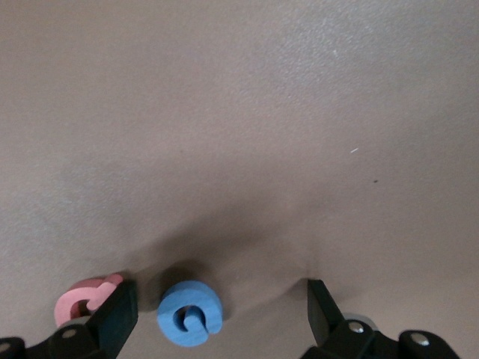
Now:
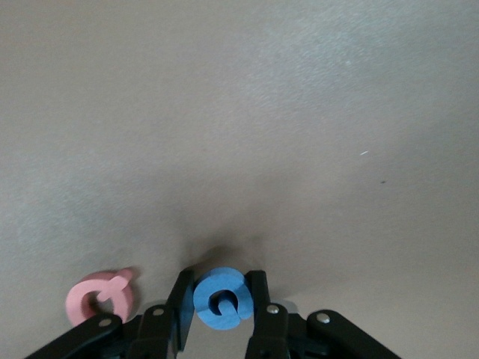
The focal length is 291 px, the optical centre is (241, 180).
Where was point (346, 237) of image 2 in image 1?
[337, 241]
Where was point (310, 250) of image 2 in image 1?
[298, 255]
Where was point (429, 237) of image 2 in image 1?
[426, 239]
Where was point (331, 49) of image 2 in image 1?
[316, 38]
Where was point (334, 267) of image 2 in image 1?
[324, 273]
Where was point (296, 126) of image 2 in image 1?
[279, 123]
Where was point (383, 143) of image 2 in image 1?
[375, 139]
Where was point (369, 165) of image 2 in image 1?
[360, 163]
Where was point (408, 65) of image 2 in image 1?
[401, 53]
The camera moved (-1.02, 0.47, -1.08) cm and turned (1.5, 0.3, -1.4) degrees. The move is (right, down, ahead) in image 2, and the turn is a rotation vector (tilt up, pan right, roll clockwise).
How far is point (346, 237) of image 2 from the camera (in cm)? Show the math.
Same point in image 1: (337, 241)
Lens distortion: small
Corrected for the turn = (337, 241) rotated by (-1.5, -0.3, 1.4) degrees = (334, 251)
Shift in y = 251 - 237 = 14 px
Pixels from centre = 251 - 180 = 71 px
Depth = (focal length · move down - pixels from centre · move ahead) / shift = (291 · 0.47 - 71 · (-1.08)) / 14 = (136.77 - (-76.68)) / 14 = 213.45 / 14 = 15.2 cm
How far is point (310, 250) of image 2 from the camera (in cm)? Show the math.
Same point in image 1: (298, 255)
Lens distortion: small
Corrected for the turn = (298, 255) rotated by (-1.5, -0.3, 1.4) degrees = (295, 264)
Shift in x = 295 - 310 = -15 px
Pixels from centre = 295 - 241 = 54 px
Depth = (focal length · move right - pixels from centre · move ahead) / shift = (291 · (-1.02) - 54 · (-1.08)) / (-15) = (-296.82 - (-58.32)) / (-15) = -238.5 / (-15) = 15.9 cm
